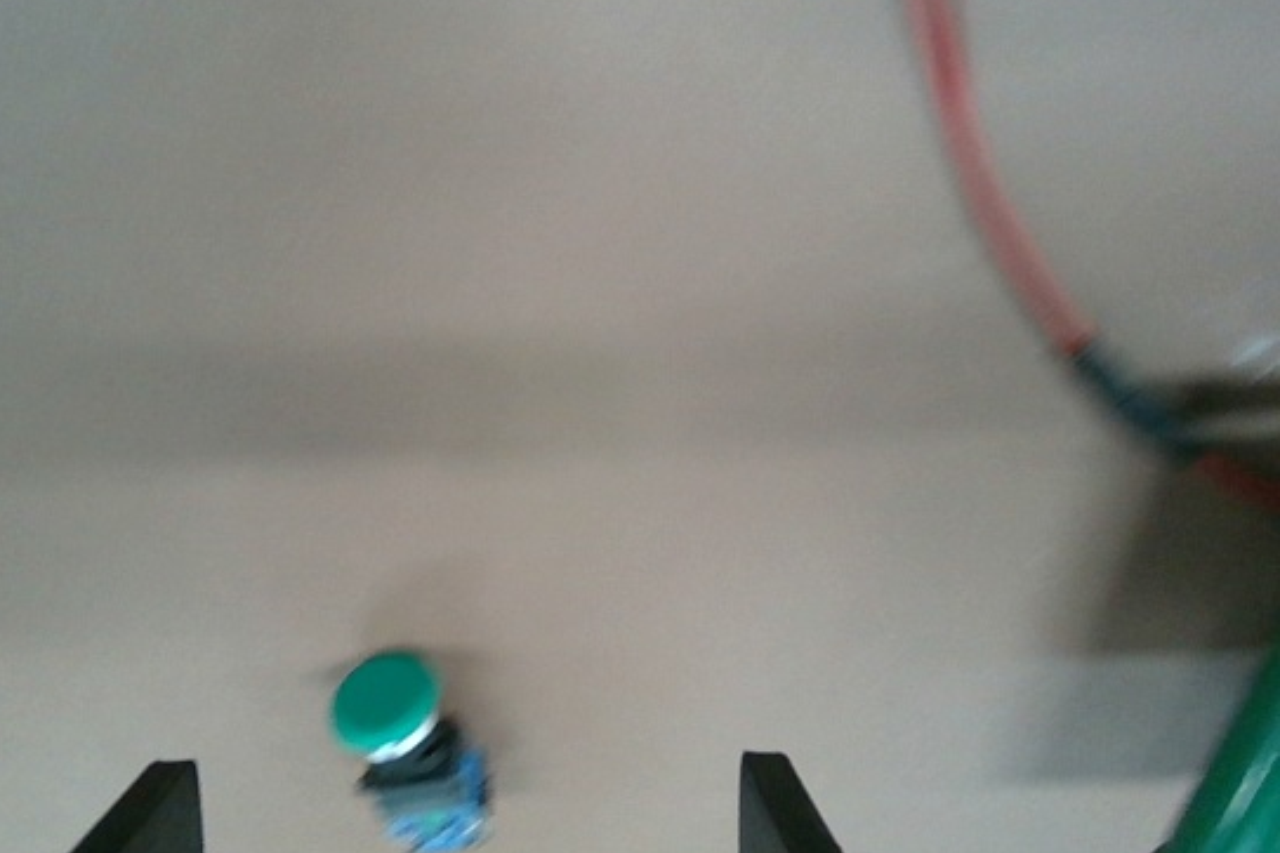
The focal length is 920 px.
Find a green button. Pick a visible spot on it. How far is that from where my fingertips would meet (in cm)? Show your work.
Where the fingertips would meet: at (475, 777), depth ≈ 16.4 cm
Green button: at (387, 698), depth ≈ 31.3 cm
Forward = object depth - fingertip depth = 31.3 - 16.4 = 14.9 cm
Right of the fingertips ≈ -3.9 cm
Down from the fingertips ≈ 2.9 cm
Distance = √(forward² + right² + down²) = √(14.9² + (-3.9)² + 2.9²) = 15.7 cm
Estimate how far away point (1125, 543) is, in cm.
30.2
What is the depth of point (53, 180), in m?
0.239
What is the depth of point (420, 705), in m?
0.310
